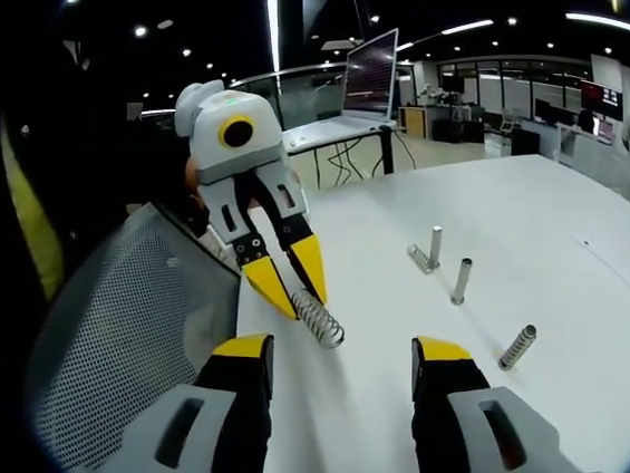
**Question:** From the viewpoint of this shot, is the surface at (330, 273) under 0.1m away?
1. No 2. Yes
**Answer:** 1

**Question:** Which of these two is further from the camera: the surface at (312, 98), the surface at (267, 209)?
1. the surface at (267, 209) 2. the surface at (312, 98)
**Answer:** 2

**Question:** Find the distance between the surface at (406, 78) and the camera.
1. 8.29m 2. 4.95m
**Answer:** 2

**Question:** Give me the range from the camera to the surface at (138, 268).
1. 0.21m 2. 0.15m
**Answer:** 1

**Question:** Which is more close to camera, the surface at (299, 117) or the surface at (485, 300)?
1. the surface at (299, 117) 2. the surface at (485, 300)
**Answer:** 2

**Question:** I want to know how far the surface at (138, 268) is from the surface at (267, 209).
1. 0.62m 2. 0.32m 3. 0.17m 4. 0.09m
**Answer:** 3

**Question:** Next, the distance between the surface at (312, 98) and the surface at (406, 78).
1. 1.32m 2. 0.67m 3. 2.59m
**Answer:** 3

